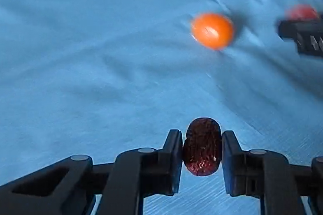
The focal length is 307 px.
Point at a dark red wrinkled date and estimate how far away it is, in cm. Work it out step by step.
Location: (202, 146)
Endpoints: (201, 176), (203, 117)
Apparent size = sqrt((203 - 201)**2 + (176 - 117)**2) = 59 px
Real size ~ 2.7 cm
Distance = focal length * real size / apparent size = 307 * 2.7 / 59 = 14.0 cm
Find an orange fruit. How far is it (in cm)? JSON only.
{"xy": [213, 30], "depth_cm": 29.1}
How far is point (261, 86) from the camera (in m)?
0.270
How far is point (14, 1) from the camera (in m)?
0.314
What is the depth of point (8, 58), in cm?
25.1
